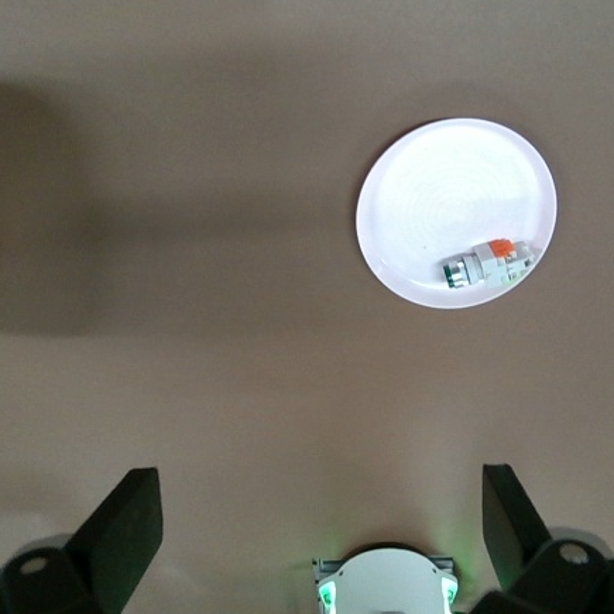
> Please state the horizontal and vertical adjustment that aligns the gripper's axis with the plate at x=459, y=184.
Right: 10.8 centimeters, up: 10.5 centimeters
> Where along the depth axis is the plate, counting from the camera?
50.4 centimeters
